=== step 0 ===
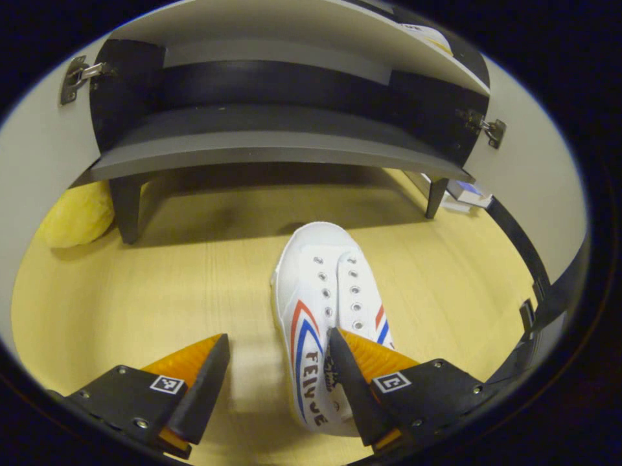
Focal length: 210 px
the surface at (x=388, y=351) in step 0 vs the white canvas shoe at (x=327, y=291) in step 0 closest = the surface at (x=388, y=351) in step 0
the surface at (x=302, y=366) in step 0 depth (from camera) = 12 cm
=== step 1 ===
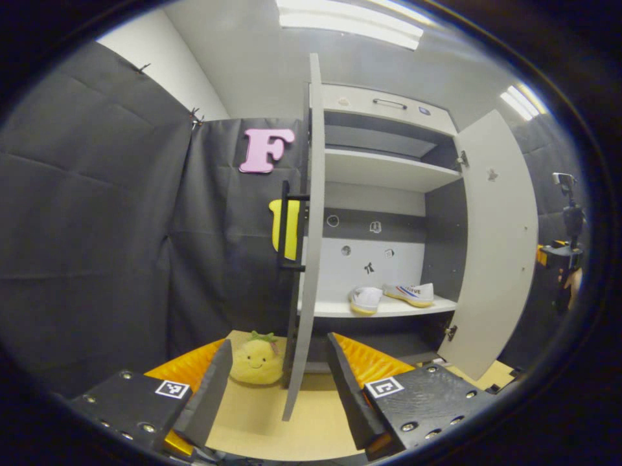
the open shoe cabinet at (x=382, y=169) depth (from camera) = 64 cm
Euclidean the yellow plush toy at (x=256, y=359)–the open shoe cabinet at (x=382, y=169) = 86 cm
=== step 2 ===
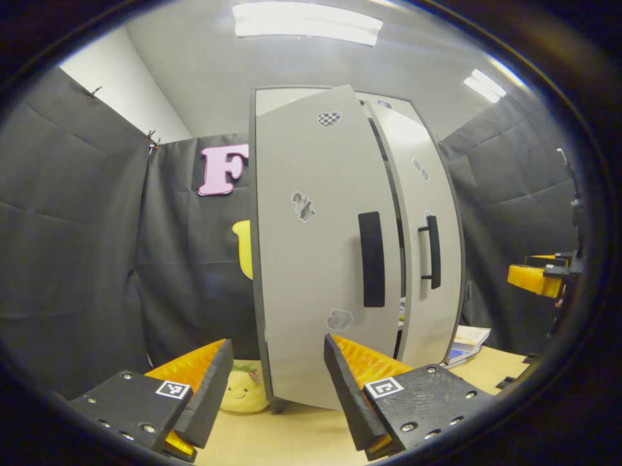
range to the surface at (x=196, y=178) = 102 cm
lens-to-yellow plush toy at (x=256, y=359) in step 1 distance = 59 cm
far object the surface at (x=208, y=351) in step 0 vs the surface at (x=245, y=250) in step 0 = the surface at (x=245, y=250) in step 0
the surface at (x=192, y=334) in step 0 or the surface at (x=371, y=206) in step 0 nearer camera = the surface at (x=192, y=334) in step 0
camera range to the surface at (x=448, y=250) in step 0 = 33 cm
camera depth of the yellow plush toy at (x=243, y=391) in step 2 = 46 cm
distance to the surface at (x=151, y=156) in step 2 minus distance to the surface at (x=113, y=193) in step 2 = 28 cm
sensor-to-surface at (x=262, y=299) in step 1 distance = 108 cm
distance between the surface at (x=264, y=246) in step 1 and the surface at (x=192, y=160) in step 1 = 76 cm
